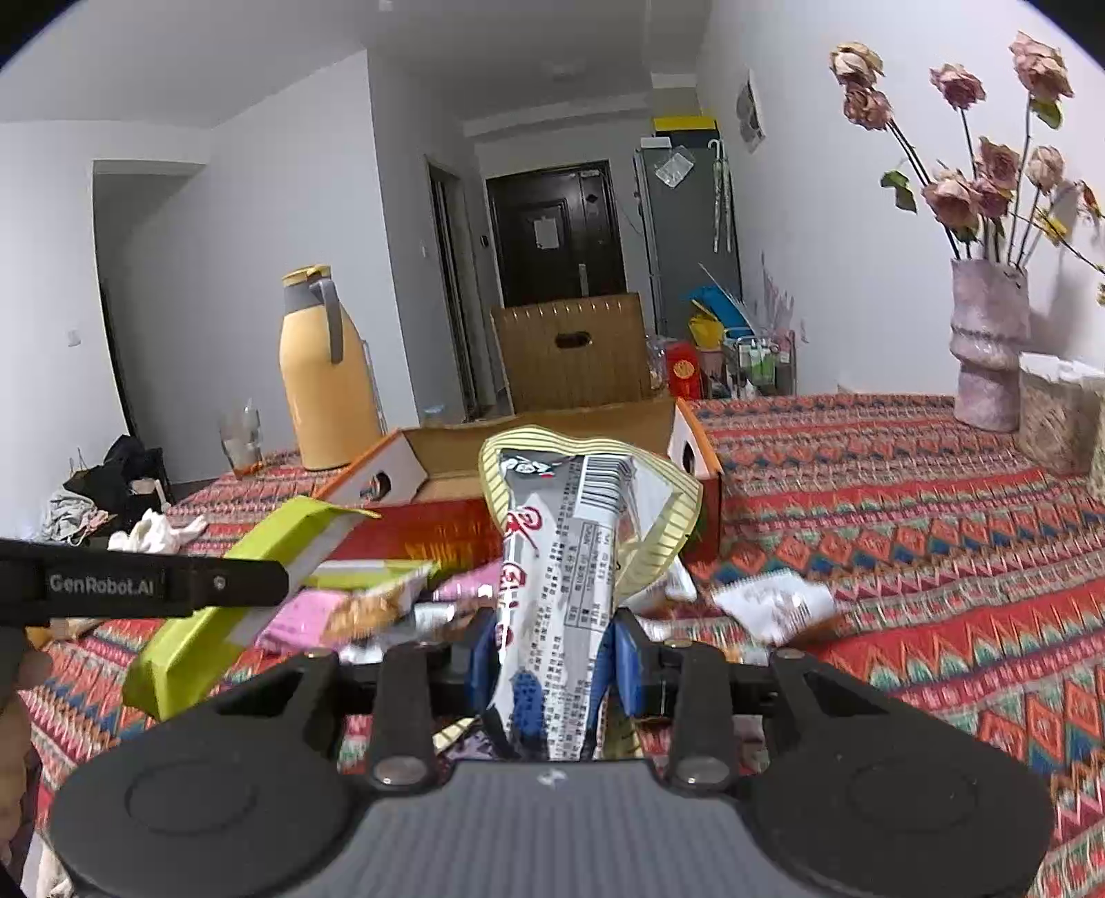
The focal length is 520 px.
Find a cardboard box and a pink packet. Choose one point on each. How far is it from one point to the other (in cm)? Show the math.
Cardboard box: pixel (570, 354), depth: about 129.2 cm
Pink packet: pixel (297, 628), depth: about 31.8 cm
Gap across the image: about 51.1 cm
Depth gap = 129.2 - 31.8 = 97.4 cm
Total distance = sqrt(gap across the image^2 + depth gap^2) = sqrt(51.1^2 + 97.4^2) = 110.0 cm
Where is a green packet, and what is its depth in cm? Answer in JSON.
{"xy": [208, 634], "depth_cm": 15.3}
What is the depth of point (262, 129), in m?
2.270
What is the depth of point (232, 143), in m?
2.309
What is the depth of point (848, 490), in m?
0.437
